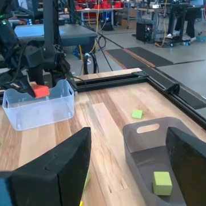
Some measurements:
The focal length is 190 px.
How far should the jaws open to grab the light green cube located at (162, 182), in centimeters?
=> 3.4 cm.
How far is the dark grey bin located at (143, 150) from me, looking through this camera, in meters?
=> 0.452 m.
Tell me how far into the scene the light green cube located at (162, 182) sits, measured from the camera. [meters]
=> 0.337 m.
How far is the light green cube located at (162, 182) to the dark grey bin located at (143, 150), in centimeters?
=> 12.0 cm.
